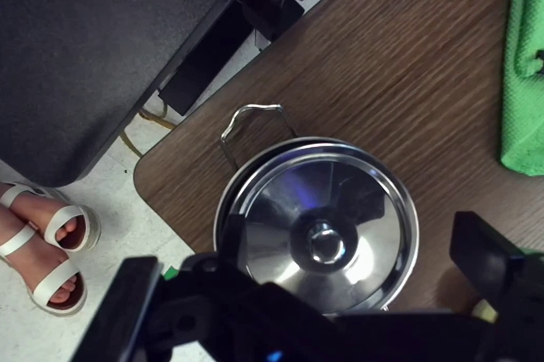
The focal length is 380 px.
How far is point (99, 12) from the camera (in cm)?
18.6
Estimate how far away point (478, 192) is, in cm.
22.7
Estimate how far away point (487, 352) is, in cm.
7.6
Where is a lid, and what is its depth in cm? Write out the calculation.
Pixel: (325, 205)
Edges: (243, 183), (412, 265)
Size in pixels = √((412 - 243)² + (265 - 183)²) = 188 px
Physical size ≈ 9.2 cm
Distance from the camera = focal length · physical size / size in pixels = 380 · 9.2 / 188 = 18.6 cm
